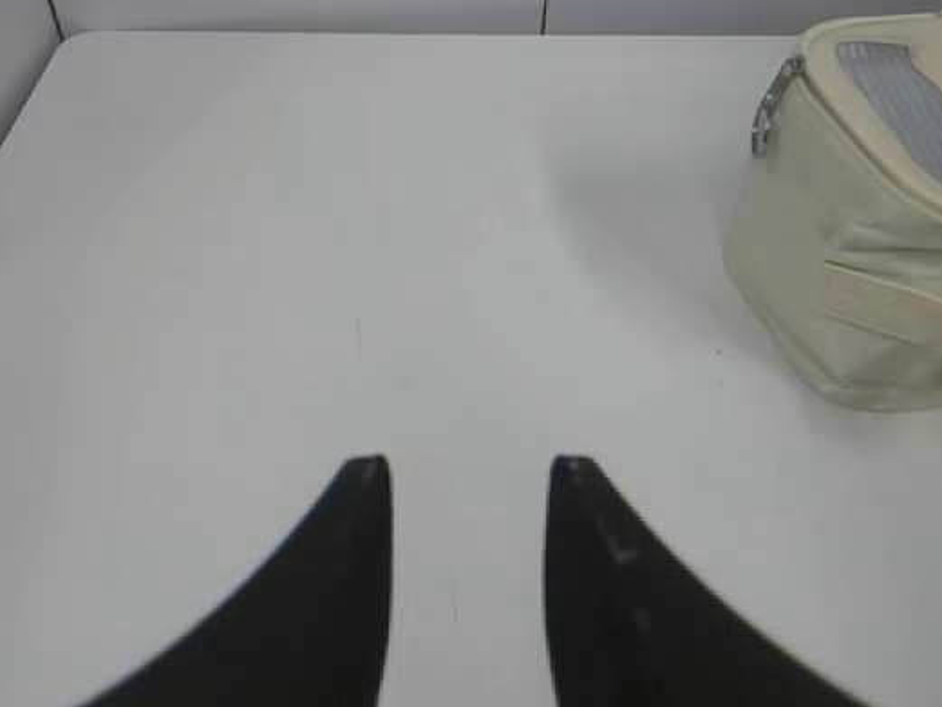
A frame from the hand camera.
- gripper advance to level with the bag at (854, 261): 28.3 cm.
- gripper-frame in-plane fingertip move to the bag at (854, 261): Right 17.9 cm, down 6.4 cm.
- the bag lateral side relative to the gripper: Right.
